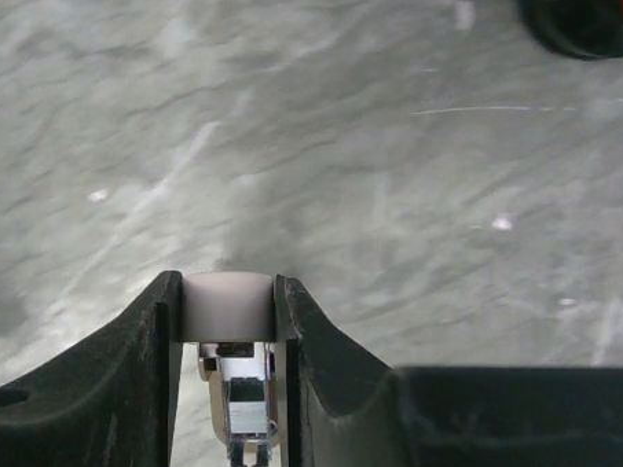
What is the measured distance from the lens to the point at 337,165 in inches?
7.67

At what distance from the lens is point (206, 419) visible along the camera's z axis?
0.738 feet

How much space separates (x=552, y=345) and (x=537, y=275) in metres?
0.03

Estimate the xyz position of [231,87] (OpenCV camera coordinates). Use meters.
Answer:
(-0.026, -0.046, 0.186)

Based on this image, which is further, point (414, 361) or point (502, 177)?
point (414, 361)

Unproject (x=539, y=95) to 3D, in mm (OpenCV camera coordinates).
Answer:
(70, -43, 190)

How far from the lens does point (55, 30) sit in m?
0.18

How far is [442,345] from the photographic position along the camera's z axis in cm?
21.6

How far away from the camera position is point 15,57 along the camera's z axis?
0.18 meters

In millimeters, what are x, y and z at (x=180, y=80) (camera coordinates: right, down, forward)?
(-42, -49, 184)

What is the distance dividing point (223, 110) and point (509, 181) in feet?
0.31

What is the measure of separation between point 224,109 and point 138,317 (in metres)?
0.09

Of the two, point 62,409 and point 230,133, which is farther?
point 230,133

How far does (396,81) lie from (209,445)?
0.492 ft

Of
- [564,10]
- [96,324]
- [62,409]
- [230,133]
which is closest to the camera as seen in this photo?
[62,409]

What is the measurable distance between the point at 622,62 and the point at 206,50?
0.414 ft

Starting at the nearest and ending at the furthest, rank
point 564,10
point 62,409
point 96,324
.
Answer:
point 62,409
point 564,10
point 96,324

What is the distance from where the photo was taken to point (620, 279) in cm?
21.0

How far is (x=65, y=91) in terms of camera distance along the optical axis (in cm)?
18.4

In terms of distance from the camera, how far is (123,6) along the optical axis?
17.7 cm

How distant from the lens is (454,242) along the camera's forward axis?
20.4 centimetres

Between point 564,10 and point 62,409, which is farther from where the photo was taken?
point 564,10

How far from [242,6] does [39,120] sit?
0.250ft
